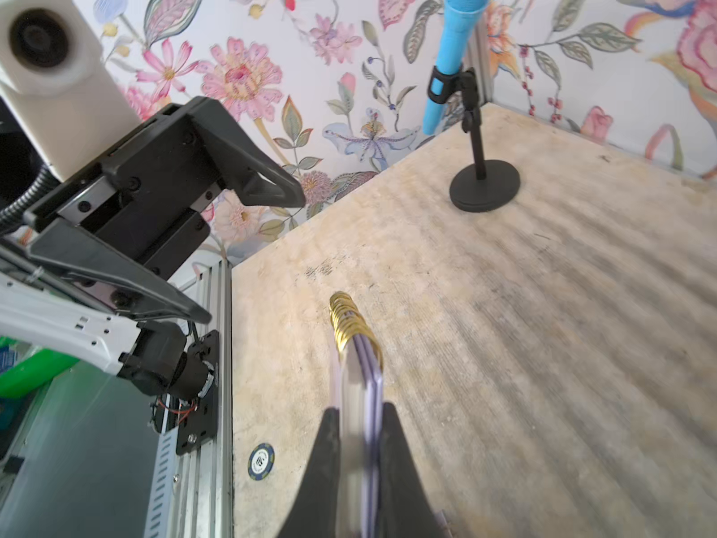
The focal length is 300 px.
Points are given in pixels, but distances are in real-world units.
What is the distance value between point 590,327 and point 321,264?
43.0 centimetres

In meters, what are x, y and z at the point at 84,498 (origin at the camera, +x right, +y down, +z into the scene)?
(-0.468, 0.364, 0.509)

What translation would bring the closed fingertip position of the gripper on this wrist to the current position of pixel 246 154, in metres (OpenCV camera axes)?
(-0.058, -0.106, 0.063)

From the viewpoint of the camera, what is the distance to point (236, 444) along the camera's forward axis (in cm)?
45.0

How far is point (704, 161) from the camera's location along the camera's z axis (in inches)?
15.87

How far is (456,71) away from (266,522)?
1.942ft

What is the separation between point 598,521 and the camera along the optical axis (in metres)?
0.268

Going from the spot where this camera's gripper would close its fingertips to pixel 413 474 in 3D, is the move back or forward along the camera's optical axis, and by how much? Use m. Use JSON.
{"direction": "back", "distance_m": 0.026}

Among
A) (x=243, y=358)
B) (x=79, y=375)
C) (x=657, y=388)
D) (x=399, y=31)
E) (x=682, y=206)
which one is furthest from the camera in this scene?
(x=79, y=375)

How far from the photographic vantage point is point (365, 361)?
0.272ft

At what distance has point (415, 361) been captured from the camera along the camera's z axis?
16.19 inches

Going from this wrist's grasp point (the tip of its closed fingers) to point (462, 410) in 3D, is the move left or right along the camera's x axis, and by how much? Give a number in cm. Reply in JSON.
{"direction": "right", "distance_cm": 12.1}

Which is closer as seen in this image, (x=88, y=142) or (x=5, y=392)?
(x=88, y=142)

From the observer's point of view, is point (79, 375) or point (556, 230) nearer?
point (556, 230)

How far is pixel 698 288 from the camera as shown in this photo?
33.4 cm

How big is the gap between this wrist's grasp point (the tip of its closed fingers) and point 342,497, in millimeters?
21

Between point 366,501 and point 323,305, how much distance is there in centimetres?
46.9

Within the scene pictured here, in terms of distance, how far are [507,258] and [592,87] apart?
0.307 metres

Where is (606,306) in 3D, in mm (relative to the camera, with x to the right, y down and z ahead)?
(285, 39, 359)

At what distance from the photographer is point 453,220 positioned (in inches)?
20.83

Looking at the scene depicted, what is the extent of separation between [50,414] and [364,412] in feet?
3.297

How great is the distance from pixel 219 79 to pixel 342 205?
1.089 feet

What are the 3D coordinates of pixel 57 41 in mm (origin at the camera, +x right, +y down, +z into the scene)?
(-109, -77, 102)

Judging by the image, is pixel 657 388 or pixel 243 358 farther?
pixel 243 358

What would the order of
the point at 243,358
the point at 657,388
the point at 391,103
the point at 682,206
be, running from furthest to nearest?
the point at 391,103
the point at 243,358
the point at 682,206
the point at 657,388

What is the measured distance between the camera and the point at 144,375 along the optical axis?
426 millimetres

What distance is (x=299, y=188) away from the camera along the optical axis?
0.529ft
